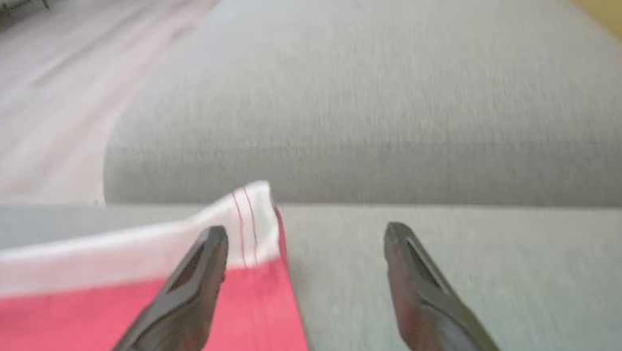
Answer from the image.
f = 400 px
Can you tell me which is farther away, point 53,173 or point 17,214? point 53,173
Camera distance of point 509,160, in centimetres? about 31.6 cm
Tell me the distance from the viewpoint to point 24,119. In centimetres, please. about 125.3 cm
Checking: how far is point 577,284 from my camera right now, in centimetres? about 16.2 cm
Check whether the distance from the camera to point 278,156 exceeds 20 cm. yes
